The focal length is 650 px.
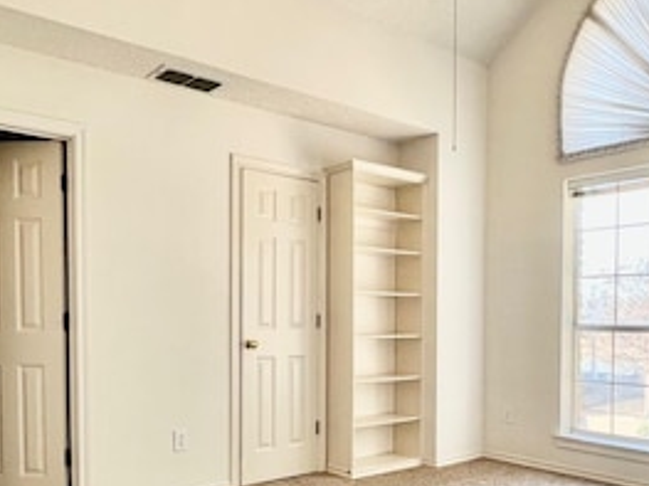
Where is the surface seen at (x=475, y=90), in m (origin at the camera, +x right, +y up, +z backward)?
(1.19, 1.14, -5.17)

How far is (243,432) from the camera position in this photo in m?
4.15

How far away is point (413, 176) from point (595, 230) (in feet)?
4.46

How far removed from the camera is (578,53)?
4606 millimetres

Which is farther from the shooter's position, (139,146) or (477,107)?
(477,107)

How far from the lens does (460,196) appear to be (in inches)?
196

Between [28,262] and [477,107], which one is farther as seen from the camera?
[477,107]

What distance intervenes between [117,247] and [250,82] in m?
1.23

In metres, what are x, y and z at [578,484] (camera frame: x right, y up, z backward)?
(1.71, -1.62, -4.03)

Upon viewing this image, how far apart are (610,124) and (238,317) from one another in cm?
278

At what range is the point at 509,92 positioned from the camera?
5048mm

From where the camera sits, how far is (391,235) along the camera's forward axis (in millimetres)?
5085

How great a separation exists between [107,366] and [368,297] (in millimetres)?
1969

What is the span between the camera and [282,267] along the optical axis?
14.7ft

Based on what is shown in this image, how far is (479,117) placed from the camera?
5.18 meters

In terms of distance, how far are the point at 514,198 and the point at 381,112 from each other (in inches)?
48.9

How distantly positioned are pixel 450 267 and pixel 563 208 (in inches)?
35.9

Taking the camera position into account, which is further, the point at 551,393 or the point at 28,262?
the point at 551,393

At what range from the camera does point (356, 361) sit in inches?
183

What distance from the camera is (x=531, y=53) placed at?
16.1 ft

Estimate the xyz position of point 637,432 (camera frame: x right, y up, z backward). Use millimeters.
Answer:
(2101, -1273, -4047)

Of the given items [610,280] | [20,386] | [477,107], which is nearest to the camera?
[20,386]

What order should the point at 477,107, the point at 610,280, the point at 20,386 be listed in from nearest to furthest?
the point at 20,386 → the point at 610,280 → the point at 477,107
